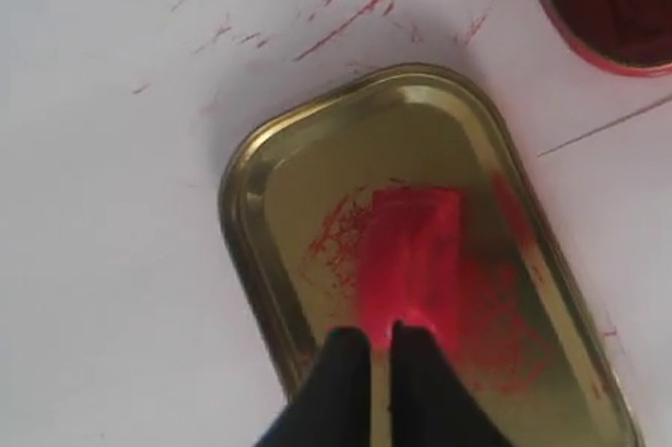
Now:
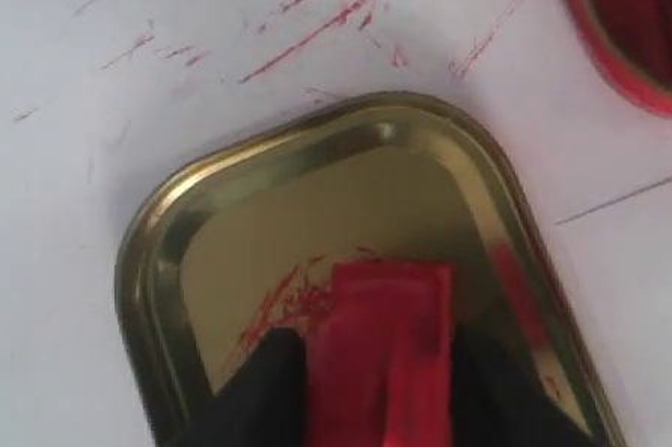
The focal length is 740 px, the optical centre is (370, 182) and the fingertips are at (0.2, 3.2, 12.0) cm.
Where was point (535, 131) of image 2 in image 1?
[520, 88]
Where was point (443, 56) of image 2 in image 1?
[449, 33]
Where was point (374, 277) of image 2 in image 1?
[402, 199]
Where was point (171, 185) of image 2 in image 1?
[253, 138]
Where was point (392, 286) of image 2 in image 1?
[415, 205]
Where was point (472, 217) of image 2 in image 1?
[474, 153]
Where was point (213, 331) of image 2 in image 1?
[289, 242]
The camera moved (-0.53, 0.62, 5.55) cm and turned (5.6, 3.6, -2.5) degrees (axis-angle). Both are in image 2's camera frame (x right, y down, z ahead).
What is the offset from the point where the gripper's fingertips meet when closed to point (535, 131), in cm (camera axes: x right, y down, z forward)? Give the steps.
Same point in image 1: (520, 88)
Lens distortion: small
With the camera's turn undone = (520, 88) rotated by (-5.6, -3.6, 2.5) degrees = (474, 167)
Shift in x = 474 − 535 = -61 px
Pixels from centre = 474 − 370 = 104 px
Depth = (focal length × move right − pixels from centre × move ahead) ÷ shift = (740 × (-0.53) − 104 × 5.55) ÷ (-61) = (-392.2 − 577.2) ÷ (-61) = -969.4 ÷ (-61) = 15.9 cm
Right of the camera = (x − centre x) × depth ÷ focal length = (535 − 370) × 15.9 ÷ 740 = 3.5 cm
Down from the camera = (y − centre y) × depth ÷ focal length = (131 − 182) × 15.9 ÷ 740 = -1.1 cm
Offset = (right, down, depth) − fingertips = (3.5, -1.1, 15.9) − (0.2, 3.2, 12.0) = (3.3, -4.3, 3.9) cm
Is that point where the fingertips would close? no
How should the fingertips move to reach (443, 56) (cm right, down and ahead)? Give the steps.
Same point in image 1: (449, 33)
Lens distortion: small
With the camera's turn undone = (449, 33) rotated by (-5.6, -3.6, 2.5) degrees = (406, 110)
Shift in y = 110 − 56 = 54 px
Pixels from centre = 110 − 182 = -72 px
Depth = (focal length × move down − pixels from centre × move ahead) ÷ shift = (740 × 0.62 − (-72) × 5.55) ÷ 54 = (458.8 − (-399.6)) ÷ 54 = 858.4 ÷ 54 = 15.9 cm
Right of the camera = (x − centre x) × depth ÷ focal length = (443 − 370) × 15.9 ÷ 740 = 1.6 cm
Down from the camera = (y − centre y) × depth ÷ focal length = (56 − 182) × 15.9 ÷ 740 = -2.7 cm
Offset = (right, down, depth) − fingertips = (1.6, -2.7, 15.9) − (0.2, 3.2, 12.0) = (1.4, -5.9, 3.9) cm
Is that point where the fingertips would close? no
